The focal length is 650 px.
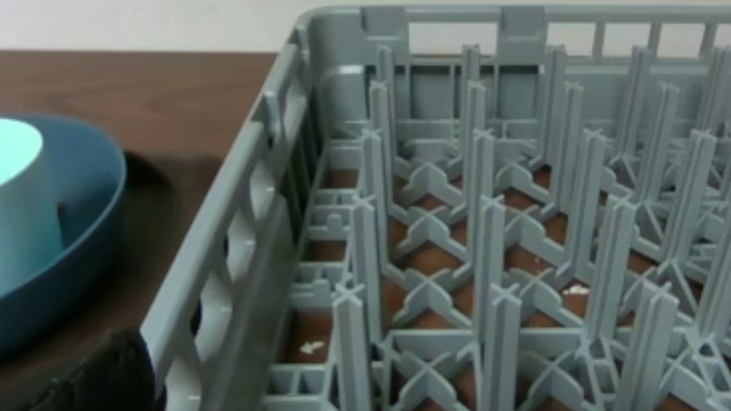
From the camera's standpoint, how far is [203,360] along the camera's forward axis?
9.30 inches

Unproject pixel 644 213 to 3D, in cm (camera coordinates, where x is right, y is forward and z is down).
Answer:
(16.4, 36.4, 0.5)

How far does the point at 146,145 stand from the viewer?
49.1 cm

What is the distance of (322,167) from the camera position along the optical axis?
41.6 centimetres

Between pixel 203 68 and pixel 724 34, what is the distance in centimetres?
47.3

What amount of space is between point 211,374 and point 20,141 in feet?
0.563

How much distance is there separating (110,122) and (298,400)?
0.330 m

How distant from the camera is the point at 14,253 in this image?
0.316 metres

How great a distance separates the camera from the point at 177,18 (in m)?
0.613

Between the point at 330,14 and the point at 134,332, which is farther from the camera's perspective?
the point at 330,14

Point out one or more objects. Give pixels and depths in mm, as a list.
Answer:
- rack pegs [618,267]: 270 mm

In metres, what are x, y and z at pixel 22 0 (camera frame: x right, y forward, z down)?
(-0.315, 0.624, -0.191)

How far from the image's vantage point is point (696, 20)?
1.268 feet

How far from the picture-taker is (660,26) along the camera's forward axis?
0.390 meters

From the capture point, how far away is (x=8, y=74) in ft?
1.994

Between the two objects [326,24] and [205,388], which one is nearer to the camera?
[205,388]

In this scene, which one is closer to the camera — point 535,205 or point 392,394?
point 392,394

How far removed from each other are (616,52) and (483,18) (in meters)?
0.223
